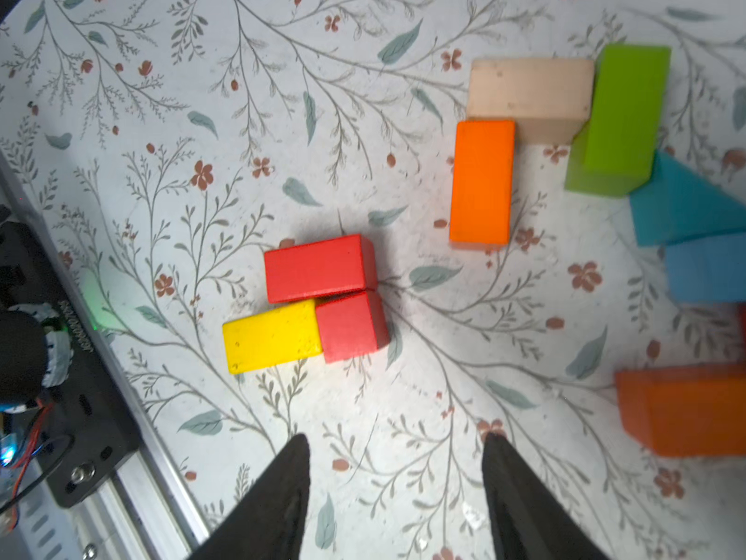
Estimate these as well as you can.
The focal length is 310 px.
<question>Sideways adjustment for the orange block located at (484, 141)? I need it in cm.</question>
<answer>right: 4.1 centimetres</answer>
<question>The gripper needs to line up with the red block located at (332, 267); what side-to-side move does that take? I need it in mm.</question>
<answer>left: 38 millimetres</answer>
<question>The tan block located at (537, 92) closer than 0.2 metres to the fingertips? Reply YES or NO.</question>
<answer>YES</answer>
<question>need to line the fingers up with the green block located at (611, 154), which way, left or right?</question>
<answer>right</answer>
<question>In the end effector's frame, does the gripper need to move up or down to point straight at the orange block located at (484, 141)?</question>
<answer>up</answer>
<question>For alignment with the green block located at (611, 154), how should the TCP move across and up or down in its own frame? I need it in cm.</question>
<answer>right: 9.9 centimetres; up: 6.9 centimetres</answer>
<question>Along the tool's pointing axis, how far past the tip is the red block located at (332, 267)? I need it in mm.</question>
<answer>roughly 90 millimetres</answer>
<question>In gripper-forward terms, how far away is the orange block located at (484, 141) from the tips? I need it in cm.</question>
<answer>roughly 10.9 centimetres</answer>
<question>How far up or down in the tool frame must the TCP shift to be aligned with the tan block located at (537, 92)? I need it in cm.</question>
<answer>up: 9.4 centimetres</answer>
